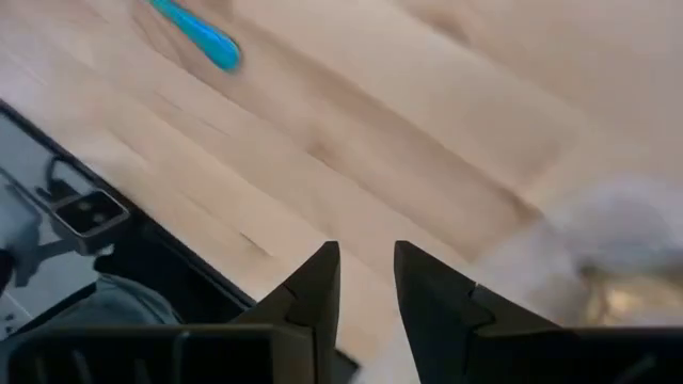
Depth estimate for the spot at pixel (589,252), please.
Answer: Around 0.153 metres.
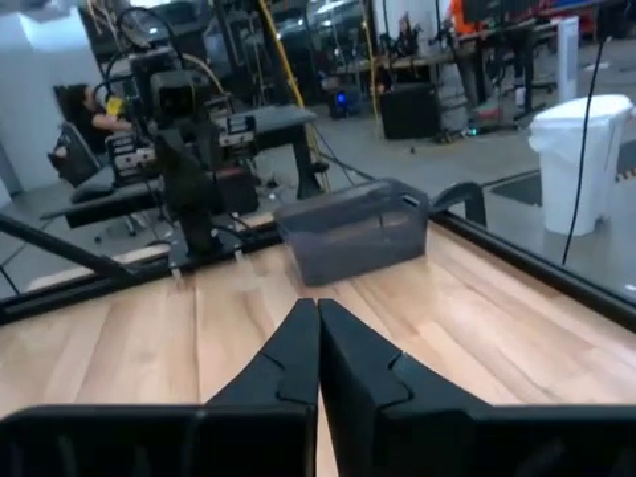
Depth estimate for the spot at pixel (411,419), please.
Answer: Around 0.055 metres.
